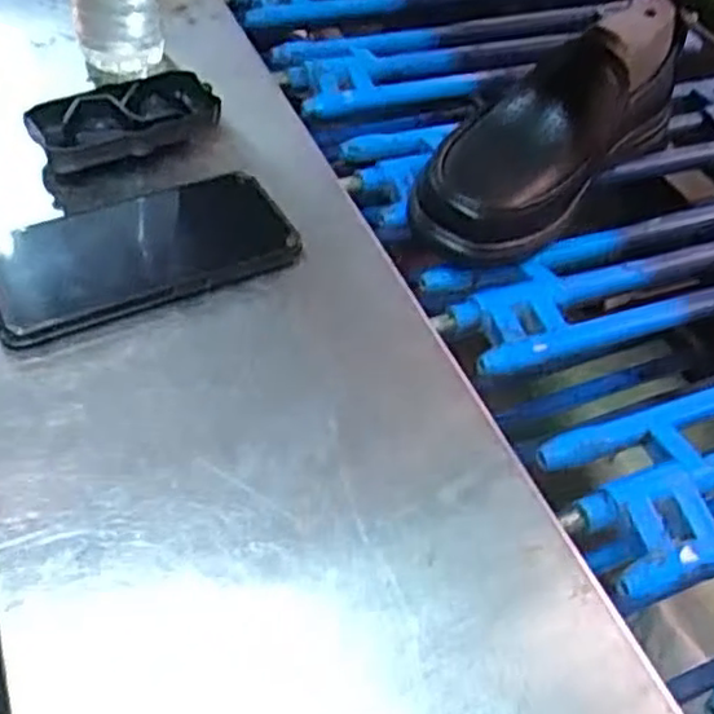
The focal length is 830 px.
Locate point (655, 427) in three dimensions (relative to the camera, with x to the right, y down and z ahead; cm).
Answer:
(16.6, 3.9, 45.8)

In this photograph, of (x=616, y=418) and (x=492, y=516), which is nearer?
(x=492, y=516)

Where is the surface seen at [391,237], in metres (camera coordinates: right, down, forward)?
(0.024, -0.085, 0.584)

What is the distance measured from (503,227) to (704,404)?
158 millimetres

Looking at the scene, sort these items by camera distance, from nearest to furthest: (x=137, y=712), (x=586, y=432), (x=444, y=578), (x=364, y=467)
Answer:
(x=137, y=712) → (x=444, y=578) → (x=364, y=467) → (x=586, y=432)

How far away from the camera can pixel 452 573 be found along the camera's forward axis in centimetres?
35.0

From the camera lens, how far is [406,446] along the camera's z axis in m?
0.390

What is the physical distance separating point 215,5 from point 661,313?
0.422 metres

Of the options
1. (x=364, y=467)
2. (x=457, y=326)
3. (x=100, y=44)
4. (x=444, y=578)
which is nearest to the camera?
(x=444, y=578)

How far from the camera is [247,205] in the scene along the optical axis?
1.599 feet

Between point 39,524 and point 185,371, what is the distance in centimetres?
10.2

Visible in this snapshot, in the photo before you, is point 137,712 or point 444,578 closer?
point 137,712

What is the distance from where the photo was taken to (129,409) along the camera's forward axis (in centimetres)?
39.7

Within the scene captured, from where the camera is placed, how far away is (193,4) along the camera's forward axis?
656 millimetres

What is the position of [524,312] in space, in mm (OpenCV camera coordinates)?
(103, -28, 509)

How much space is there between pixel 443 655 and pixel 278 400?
0.477ft

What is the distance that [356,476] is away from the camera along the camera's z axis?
383 millimetres

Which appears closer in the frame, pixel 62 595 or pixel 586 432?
pixel 62 595

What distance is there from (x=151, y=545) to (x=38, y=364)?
11.4cm

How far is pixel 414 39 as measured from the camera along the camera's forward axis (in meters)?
0.755

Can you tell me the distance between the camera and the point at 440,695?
31.5 cm

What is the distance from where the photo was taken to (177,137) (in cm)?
52.8

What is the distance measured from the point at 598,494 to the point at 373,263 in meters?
0.173
